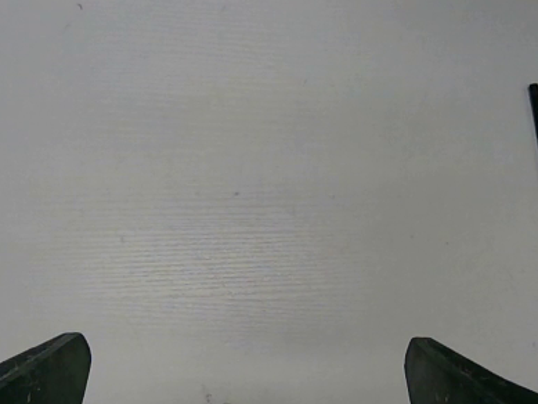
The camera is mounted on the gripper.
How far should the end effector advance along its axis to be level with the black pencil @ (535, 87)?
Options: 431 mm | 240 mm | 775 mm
240 mm
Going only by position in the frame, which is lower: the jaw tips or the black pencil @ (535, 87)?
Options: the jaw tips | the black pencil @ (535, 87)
the jaw tips
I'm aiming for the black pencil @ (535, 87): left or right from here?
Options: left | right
right
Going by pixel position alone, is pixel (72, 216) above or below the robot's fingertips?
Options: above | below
above
